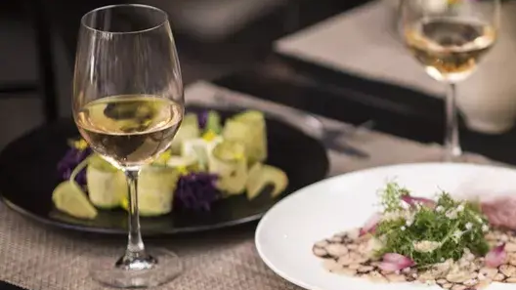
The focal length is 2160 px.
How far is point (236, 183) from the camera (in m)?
1.779
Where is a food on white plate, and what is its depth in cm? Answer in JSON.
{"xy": [436, 246], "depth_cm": 165.4}
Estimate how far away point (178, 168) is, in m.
1.757
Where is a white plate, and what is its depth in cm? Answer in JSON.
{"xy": [427, 178], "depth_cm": 181.1}
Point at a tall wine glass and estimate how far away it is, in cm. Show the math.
Position in the image: (128, 117)
Edges: (122, 6), (138, 287)
Size in pixels = √((138 − 122)² + (287 − 6)²) = 281 px
Real size ≈ 21.0 cm
Depth = focal length × real size ÷ size in pixels = 2160 × 21.0 ÷ 281 = 161.4 cm
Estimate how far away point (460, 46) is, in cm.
184.0
